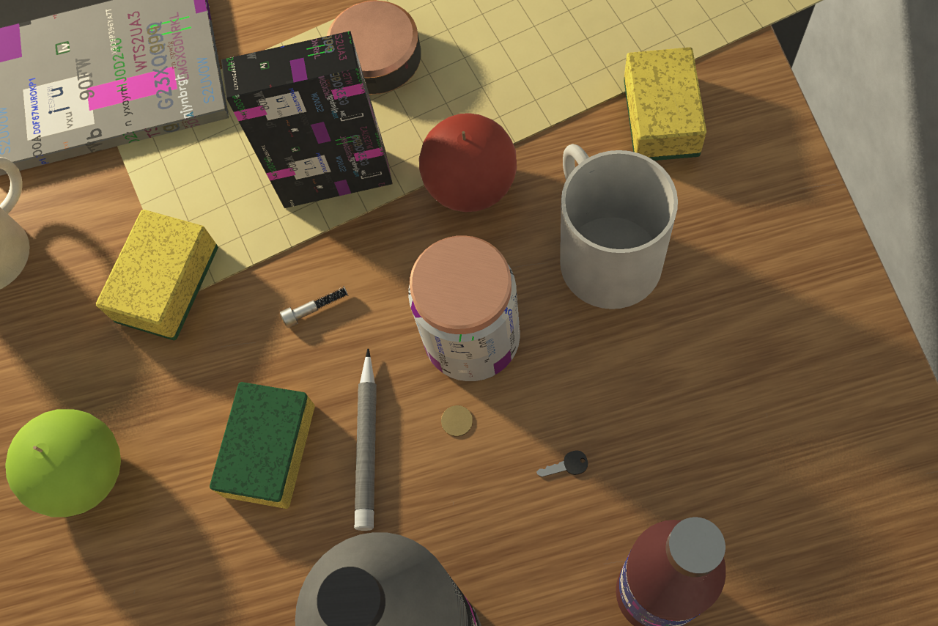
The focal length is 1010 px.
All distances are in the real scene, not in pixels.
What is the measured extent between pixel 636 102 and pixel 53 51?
1.826 feet

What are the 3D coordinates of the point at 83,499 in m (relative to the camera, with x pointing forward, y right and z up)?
(0.768, -0.294, -0.142)

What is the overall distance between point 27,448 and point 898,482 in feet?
2.177

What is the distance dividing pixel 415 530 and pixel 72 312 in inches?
14.25

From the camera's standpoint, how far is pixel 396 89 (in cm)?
94.0

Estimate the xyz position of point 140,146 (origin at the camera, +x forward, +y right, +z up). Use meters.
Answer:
(0.938, -0.306, 0.154)

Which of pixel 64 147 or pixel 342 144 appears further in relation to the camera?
pixel 64 147

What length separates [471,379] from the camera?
821mm

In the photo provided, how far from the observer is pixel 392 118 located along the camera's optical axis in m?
0.929

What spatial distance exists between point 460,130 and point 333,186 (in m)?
0.131

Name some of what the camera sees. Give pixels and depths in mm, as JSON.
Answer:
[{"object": "box", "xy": [308, 118], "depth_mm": 784}]

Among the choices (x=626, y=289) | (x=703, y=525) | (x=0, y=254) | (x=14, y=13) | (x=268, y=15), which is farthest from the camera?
(x=14, y=13)

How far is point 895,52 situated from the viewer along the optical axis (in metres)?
1.163

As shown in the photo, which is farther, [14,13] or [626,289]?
[14,13]

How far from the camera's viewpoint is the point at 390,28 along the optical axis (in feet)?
3.028

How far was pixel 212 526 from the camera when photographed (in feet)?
2.637

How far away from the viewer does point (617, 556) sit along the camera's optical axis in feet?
2.532

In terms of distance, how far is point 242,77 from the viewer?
746mm
